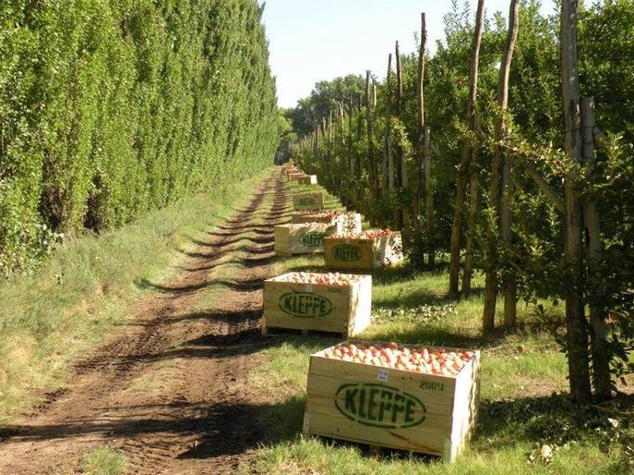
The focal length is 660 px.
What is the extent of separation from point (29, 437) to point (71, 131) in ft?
25.1

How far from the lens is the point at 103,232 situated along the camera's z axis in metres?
16.5

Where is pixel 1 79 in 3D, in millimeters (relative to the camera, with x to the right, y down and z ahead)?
(-4555, -2284, 9525)

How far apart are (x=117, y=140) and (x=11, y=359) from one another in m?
9.09

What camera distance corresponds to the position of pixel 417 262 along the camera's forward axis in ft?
48.1

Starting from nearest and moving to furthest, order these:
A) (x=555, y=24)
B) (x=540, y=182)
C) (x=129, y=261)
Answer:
1. (x=540, y=182)
2. (x=555, y=24)
3. (x=129, y=261)

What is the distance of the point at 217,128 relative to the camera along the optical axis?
32.4 meters

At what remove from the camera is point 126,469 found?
231 inches

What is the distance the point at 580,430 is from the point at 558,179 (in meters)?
2.74

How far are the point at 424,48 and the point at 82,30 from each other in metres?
7.29

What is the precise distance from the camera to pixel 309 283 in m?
10.2

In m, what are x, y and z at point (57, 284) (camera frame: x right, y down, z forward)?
(-4.48, 0.81, 11.41)

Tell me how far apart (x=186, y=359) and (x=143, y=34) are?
11808mm

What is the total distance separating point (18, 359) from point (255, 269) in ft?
30.0

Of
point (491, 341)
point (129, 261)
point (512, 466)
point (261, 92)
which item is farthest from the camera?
point (261, 92)

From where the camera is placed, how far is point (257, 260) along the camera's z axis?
19.0 m

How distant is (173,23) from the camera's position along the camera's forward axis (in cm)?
2201

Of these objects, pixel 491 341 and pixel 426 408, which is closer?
pixel 426 408

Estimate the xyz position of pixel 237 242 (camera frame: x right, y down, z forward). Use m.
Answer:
(-2.68, 0.17, 22.31)

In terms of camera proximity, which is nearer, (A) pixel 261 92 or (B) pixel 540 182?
(B) pixel 540 182

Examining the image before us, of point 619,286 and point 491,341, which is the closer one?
point 619,286

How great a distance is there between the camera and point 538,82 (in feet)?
34.8

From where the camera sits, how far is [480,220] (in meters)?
9.79
